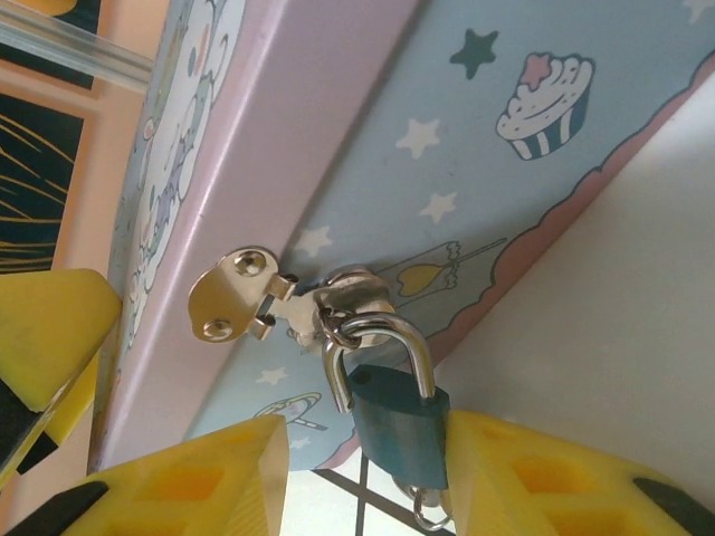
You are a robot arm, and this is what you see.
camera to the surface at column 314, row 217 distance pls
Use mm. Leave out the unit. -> 72
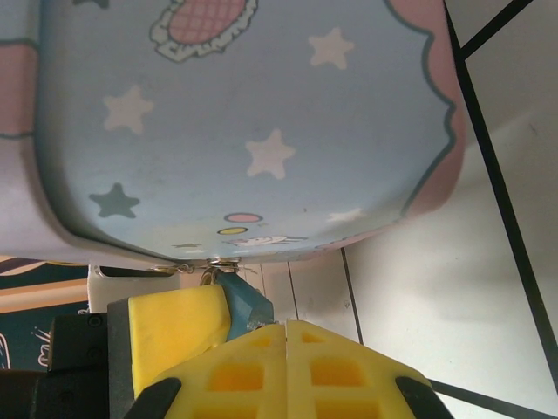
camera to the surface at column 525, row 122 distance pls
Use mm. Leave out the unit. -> 84
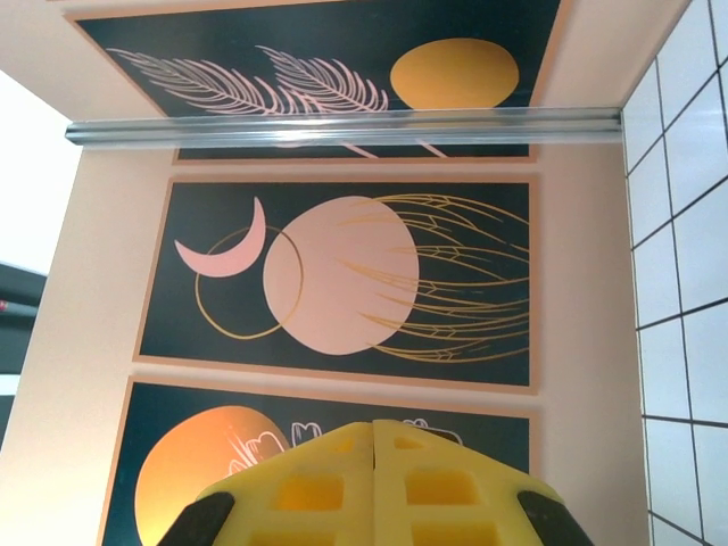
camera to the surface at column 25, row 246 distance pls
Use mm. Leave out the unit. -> 1829
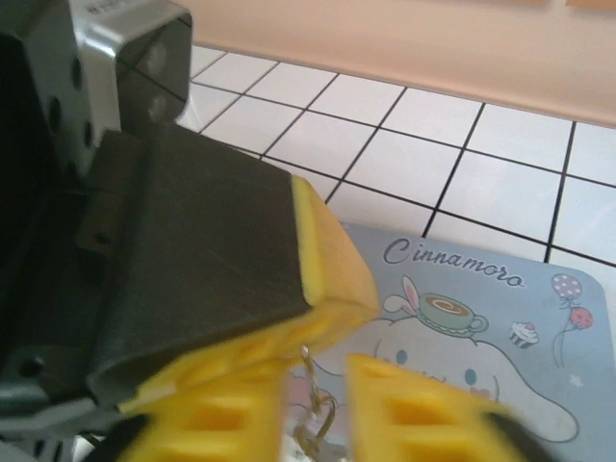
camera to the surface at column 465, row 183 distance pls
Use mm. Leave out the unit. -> 380
